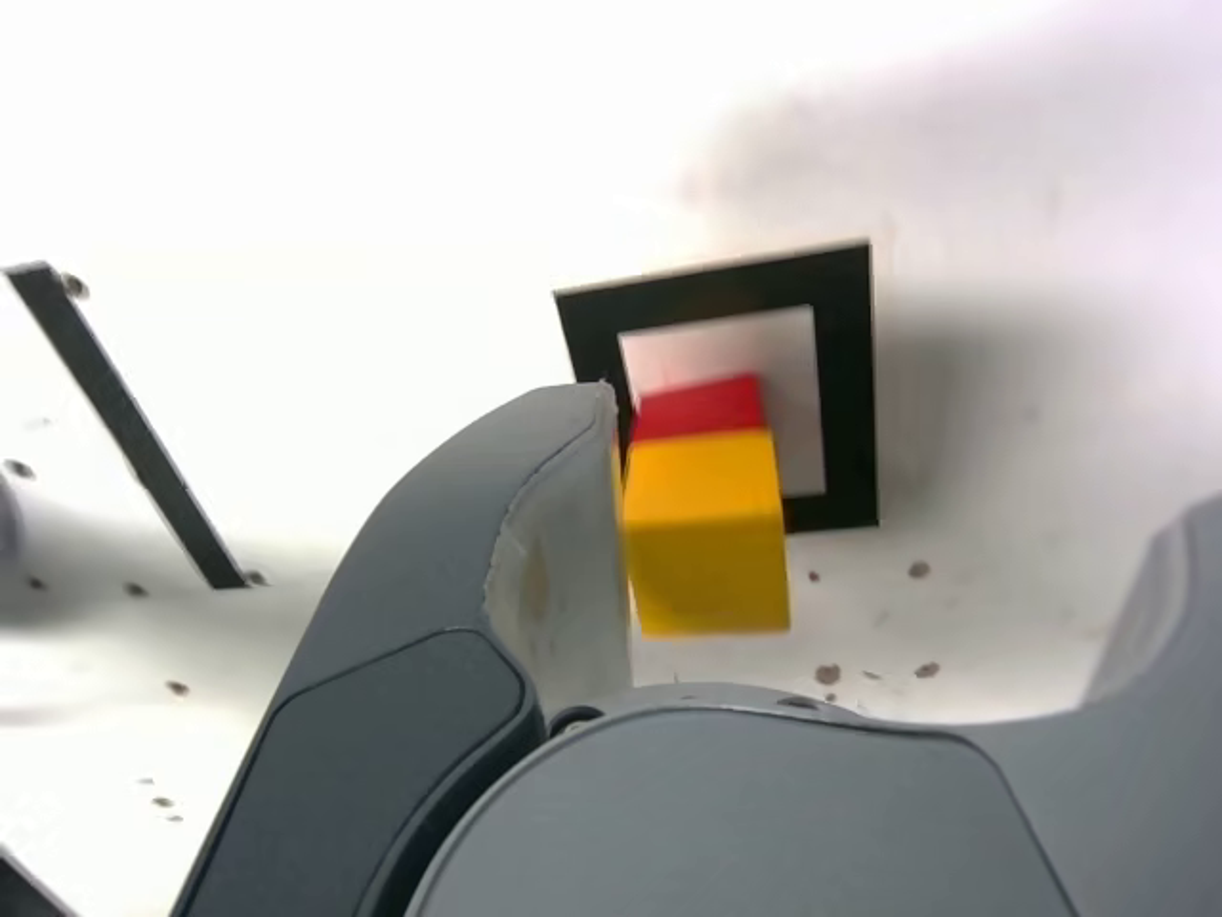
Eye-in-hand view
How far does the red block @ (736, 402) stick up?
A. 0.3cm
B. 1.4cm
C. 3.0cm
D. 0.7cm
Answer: C
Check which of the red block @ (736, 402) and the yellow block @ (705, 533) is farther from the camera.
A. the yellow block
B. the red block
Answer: B
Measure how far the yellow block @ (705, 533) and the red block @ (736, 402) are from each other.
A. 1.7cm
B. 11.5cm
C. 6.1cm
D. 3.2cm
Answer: C
